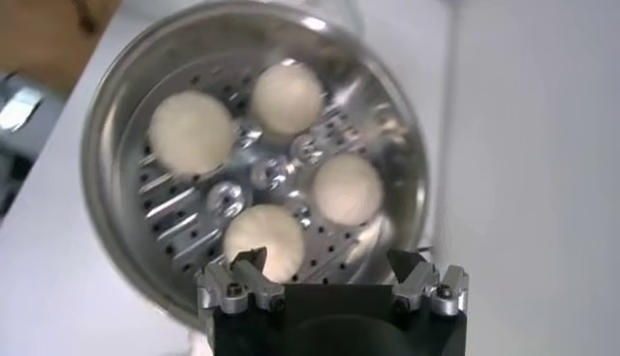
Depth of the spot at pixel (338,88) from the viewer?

38.6 centimetres

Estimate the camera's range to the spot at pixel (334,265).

33.5 centimetres

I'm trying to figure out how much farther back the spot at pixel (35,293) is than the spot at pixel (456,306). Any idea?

21.9 centimetres

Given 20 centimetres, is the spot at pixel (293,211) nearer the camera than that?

no

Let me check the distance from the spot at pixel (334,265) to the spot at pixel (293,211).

7.1 centimetres

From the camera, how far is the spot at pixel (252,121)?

34.2 centimetres

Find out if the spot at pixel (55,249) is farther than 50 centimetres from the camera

no

